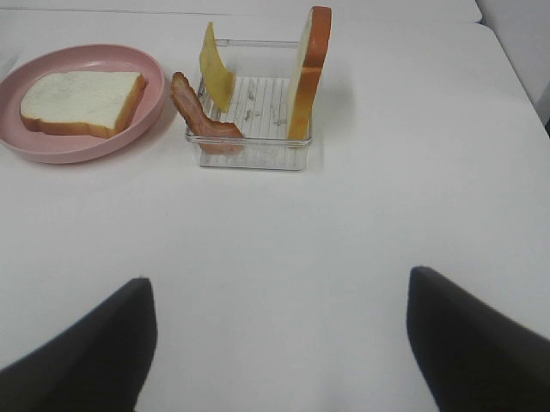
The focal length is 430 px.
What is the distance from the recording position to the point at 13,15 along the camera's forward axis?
0.694m

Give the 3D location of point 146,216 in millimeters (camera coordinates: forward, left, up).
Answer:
(435, 129, -27)

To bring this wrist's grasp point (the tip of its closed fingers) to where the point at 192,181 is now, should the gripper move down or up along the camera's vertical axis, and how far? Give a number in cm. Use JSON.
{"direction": "up", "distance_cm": 4.1}

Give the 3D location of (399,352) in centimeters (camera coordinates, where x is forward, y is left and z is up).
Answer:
(34.5, -9.9, -13.0)

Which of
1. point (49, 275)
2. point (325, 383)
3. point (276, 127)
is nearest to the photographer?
point (325, 383)

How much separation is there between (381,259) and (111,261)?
25.1 centimetres

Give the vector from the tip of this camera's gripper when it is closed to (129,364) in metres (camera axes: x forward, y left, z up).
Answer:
(-0.021, 0.034, -0.009)

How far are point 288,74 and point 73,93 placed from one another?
270mm

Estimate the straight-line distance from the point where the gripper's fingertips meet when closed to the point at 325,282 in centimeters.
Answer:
27.4

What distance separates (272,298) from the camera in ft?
1.234

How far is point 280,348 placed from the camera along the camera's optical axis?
1.141ft

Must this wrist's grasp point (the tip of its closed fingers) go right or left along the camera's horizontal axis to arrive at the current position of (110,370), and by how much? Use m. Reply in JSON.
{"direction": "left", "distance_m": 0.034}

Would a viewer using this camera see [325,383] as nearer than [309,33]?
Yes

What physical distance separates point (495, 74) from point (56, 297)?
1.920 feet

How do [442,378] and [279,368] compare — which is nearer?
[442,378]

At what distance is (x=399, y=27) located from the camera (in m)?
0.663

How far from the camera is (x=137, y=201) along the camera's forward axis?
44.8cm

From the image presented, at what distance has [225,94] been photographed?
21.49 inches

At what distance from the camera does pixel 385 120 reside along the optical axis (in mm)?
526

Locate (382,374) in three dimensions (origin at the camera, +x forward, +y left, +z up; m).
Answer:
(0.335, -0.084, -0.143)

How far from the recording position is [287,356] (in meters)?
0.344

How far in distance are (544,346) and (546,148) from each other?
495mm

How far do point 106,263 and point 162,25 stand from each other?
0.425m

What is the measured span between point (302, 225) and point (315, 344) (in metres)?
0.119

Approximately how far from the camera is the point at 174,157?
489 millimetres

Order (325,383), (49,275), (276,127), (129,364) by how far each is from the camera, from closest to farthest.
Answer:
(129,364)
(325,383)
(49,275)
(276,127)
